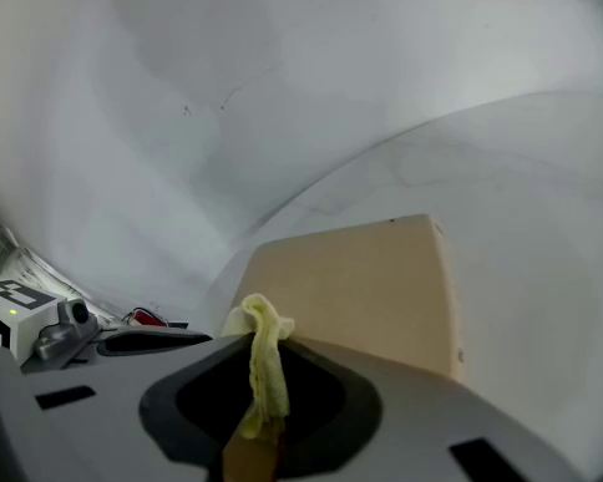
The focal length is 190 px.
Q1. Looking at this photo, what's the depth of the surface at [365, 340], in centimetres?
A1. 9.5 centimetres

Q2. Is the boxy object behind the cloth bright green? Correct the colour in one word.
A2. Beige

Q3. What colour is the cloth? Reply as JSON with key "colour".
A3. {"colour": "yellow"}

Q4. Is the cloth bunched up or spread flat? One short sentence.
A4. The cloth is bunched up.

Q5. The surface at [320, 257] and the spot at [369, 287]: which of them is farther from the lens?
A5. the surface at [320, 257]

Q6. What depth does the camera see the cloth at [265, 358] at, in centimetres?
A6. 8.7 centimetres

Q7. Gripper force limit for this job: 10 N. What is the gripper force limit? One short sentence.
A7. The gripper force limit is 10 N.

